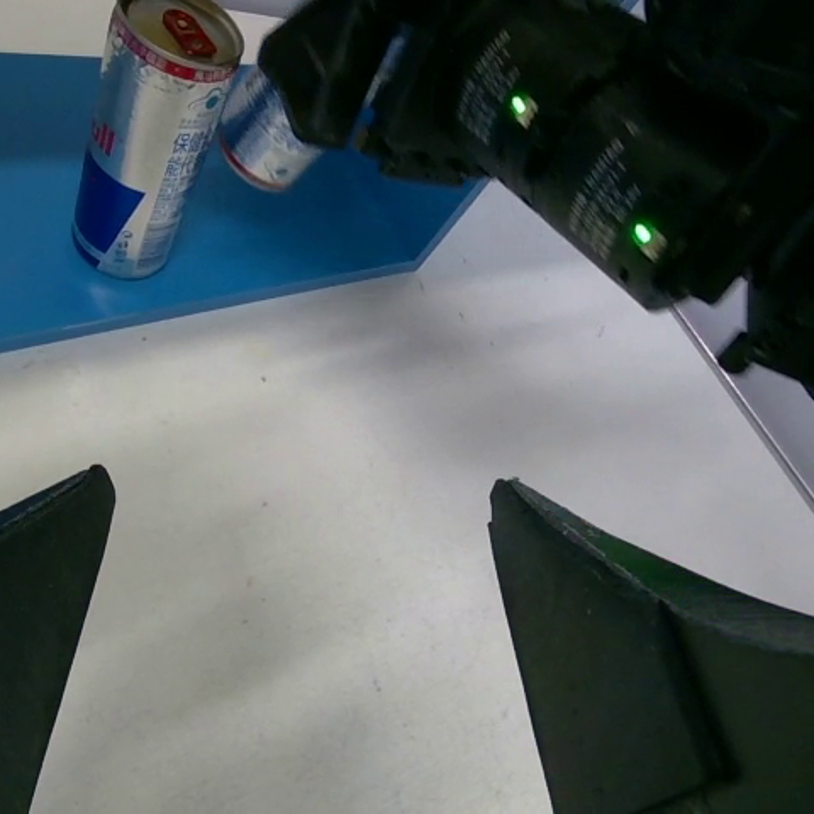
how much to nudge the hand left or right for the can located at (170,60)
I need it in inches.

Left: 2.2 inches.

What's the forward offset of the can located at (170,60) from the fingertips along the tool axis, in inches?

7.1 inches.

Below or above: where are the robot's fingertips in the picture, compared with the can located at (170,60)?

Below.

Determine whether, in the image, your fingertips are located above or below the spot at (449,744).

Above.

